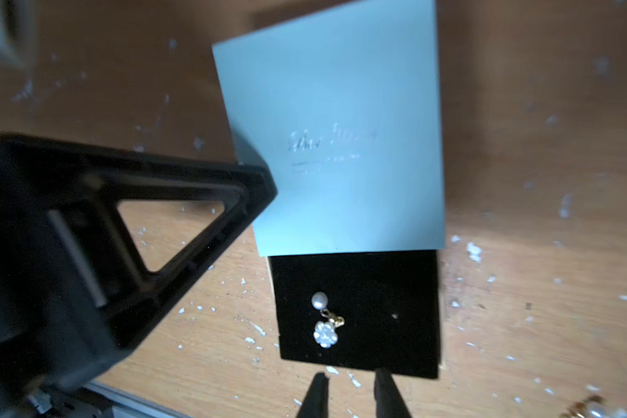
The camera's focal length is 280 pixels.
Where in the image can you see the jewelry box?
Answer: [330, 91]
